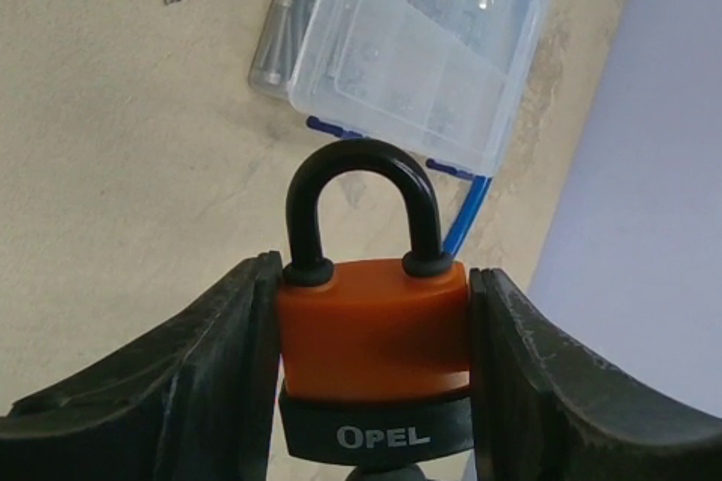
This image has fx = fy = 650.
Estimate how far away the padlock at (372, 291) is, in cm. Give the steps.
Real size ≈ 7.3 cm
Edge pixels: (369, 139), (376, 466)
Size in the image = √((376 − 369)² + (466 − 139)²) = 327 px
Distance from the camera = focal length × real size ÷ size in the image = 650 × 7.3 ÷ 327 = 14.5 cm
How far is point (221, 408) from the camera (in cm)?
9.2
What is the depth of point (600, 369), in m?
0.087
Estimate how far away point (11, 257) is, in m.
0.232
